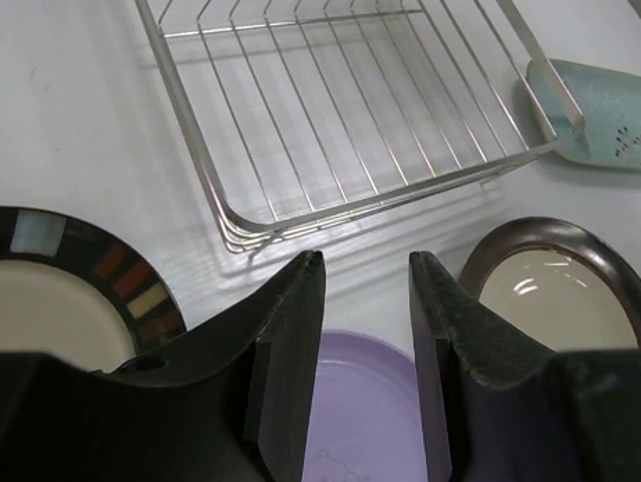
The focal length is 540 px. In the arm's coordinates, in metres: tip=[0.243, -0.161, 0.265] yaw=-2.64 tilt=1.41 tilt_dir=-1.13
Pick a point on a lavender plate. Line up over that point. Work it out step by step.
Lavender plate: at (364, 478)
Spot straight below the gripper: (241, 402)
Offset right in the picture ≈ 0.085 m
Offset up in the picture ≈ -0.044 m
Picture right, in the arm's axes = (cos(yaw), sin(yaw)) = (cos(-2.64), sin(-2.64)) = (-0.877, -0.481)
Picture up, in the arm's axes = (-sin(yaw), cos(yaw)) = (0.481, -0.877)
Move = offset right · picture right + offset up · picture up = 0.085 · (-0.877, -0.481) + (-0.044) · (0.481, -0.877) = (-0.096, -0.002) m
Target = tip + move = (0.243, -0.161) + (-0.096, -0.002) = (0.147, -0.163) m
Length of the move = √((-0.096)² + (-0.002)²) = 0.096 m
Lined up already (within 0.02 m)? 0.096 ≥ 0.02, so no
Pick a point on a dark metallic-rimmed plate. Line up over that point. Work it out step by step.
Dark metallic-rimmed plate: at (537, 234)
Spot straight below the gripper: (241, 402)
Offset right in the picture ≈ 0.239 m
Offset up in the picture ≈ 0.152 m
Picture right, in the arm's axes = (cos(yaw), sin(yaw)) = (cos(-2.64), sin(-2.64)) = (-0.877, -0.481)
Picture up, in the arm's axes = (-sin(yaw), cos(yaw)) = (0.481, -0.877)
Move = offset right · picture right + offset up · picture up = 0.239 · (-0.877, -0.481) + 0.152 · (0.481, -0.877) = (-0.136, -0.248) m
Target = tip + move = (0.243, -0.161) + (-0.136, -0.248) = (0.107, -0.409) m
Length of the move = √((-0.136)² + (-0.248)²) = 0.283 m
Lined up already (within 0.02 m)? 0.283 ≥ 0.02, so no
